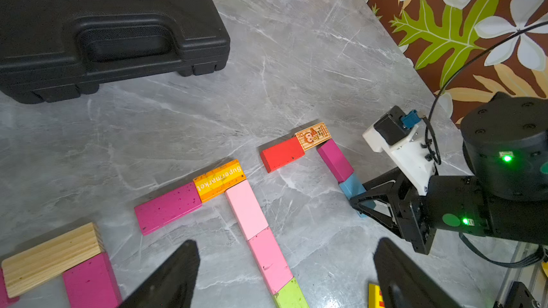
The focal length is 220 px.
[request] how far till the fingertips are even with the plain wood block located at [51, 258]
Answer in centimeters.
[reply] roughly 5.7 centimeters
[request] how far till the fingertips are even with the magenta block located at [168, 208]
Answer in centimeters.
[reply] roughly 10.9 centimeters
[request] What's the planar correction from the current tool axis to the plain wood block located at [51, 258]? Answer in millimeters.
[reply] left by 203 millimeters, down by 89 millimeters
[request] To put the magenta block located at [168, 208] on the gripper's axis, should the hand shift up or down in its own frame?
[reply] down
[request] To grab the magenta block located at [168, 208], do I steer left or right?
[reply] left
